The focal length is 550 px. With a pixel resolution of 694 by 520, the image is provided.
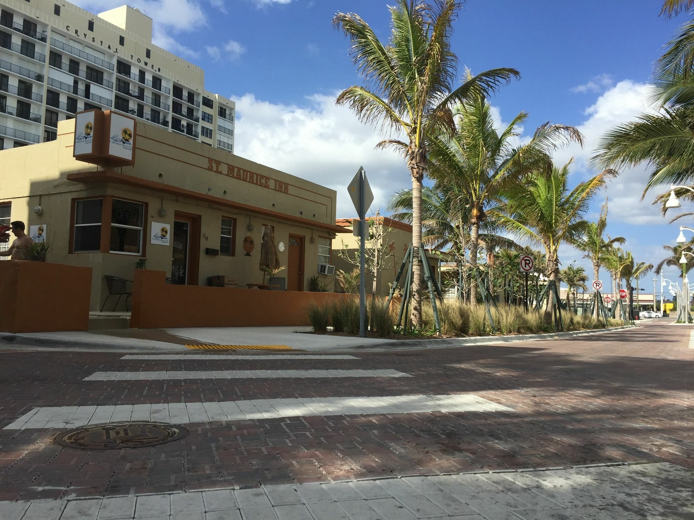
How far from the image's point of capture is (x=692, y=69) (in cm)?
1414

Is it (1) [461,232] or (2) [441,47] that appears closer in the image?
(2) [441,47]

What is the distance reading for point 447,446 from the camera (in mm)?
4371

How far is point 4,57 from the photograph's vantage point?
58781 millimetres

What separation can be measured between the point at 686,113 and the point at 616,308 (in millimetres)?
45753

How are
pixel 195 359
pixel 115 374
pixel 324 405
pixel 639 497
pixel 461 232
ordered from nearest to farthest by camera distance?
pixel 639 497 → pixel 324 405 → pixel 115 374 → pixel 195 359 → pixel 461 232

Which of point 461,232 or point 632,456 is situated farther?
point 461,232

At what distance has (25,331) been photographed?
1074cm

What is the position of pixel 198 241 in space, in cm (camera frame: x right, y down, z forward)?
(-486, -62, 1806)

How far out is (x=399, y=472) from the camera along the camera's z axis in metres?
3.67

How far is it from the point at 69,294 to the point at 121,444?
8760 mm

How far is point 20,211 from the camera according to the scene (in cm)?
1714

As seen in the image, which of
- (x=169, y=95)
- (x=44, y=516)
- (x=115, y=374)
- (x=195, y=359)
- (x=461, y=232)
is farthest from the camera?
(x=169, y=95)

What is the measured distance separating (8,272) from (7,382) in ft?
17.4

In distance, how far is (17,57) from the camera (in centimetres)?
5969

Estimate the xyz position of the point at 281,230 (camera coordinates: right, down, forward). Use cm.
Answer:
(-258, -118, 2188)

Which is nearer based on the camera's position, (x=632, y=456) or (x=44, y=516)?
(x=44, y=516)

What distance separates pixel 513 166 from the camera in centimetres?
2130

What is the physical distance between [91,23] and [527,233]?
205ft

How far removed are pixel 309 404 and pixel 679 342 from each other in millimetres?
20681

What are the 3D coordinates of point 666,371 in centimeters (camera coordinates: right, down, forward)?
(611, 214, 1053)

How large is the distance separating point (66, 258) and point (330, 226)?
36.9 ft

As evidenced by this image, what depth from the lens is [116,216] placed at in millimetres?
15586
